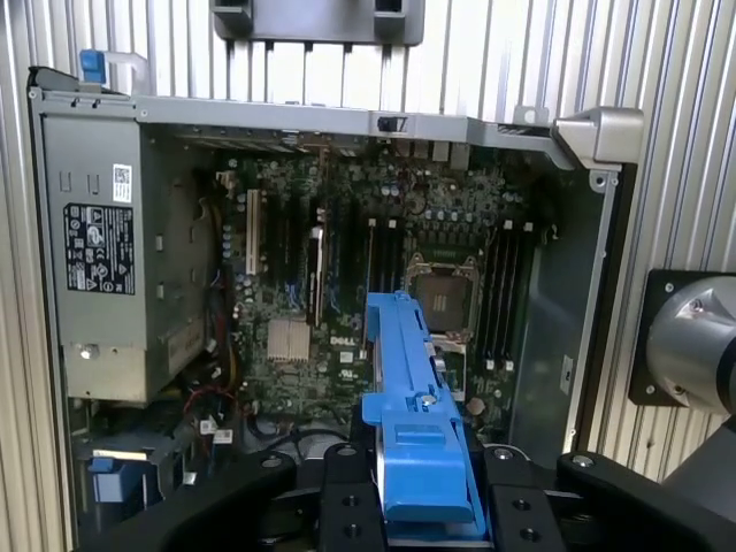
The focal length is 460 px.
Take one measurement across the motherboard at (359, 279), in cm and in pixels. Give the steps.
Physical size ~ 32.7 cm
Opposite edges: (221, 263), (524, 298)
Size in the image = sqrt((524 - 221)**2 + (298 - 263)**2) = 305 px
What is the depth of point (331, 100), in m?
0.464
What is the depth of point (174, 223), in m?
0.383
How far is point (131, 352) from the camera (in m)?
0.350
